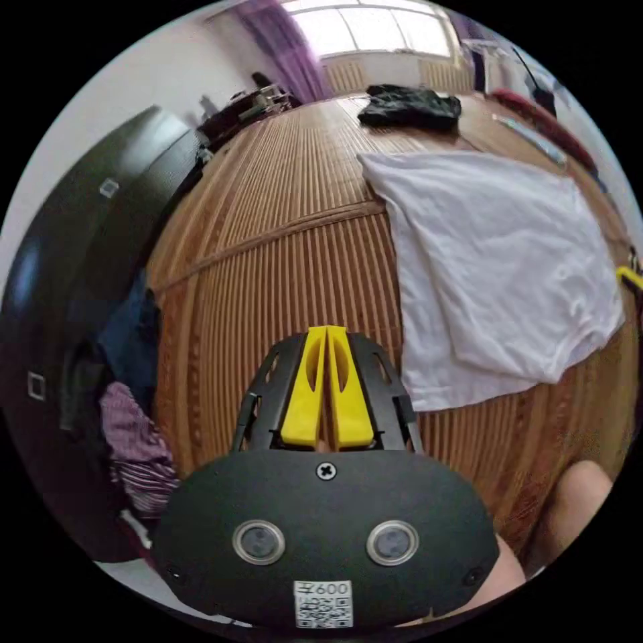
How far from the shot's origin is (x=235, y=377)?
0.778ft

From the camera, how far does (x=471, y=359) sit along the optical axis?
16.7 centimetres

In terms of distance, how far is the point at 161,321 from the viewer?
1.076 feet

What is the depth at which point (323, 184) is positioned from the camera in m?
0.291

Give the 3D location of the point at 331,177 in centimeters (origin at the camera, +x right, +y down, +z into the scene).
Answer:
(1.2, -28.4, 29.2)

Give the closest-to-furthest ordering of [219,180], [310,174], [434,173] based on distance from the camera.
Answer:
[434,173], [310,174], [219,180]

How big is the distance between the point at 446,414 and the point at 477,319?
11.0 centimetres

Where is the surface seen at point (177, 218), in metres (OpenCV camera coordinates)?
(-0.522, -0.384, 0.477)

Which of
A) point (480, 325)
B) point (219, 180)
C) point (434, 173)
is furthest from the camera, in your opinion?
point (219, 180)

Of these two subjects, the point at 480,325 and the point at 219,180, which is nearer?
the point at 480,325

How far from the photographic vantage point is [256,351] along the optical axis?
239 mm

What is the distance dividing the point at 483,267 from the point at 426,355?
0.137 metres

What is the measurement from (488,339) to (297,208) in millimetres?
341

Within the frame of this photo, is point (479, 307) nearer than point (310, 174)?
Yes

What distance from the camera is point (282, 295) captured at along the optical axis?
24.9 centimetres

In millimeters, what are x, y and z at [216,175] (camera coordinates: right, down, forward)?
(-410, -568, 497)

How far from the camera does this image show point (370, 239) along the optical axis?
23.5 cm

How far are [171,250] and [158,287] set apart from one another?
0.386ft

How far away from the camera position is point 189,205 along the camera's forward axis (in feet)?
1.553

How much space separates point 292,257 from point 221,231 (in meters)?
0.217

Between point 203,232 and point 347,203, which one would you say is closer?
point 347,203

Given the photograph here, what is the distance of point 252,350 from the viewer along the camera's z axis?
0.790ft

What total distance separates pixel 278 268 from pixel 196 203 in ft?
1.721
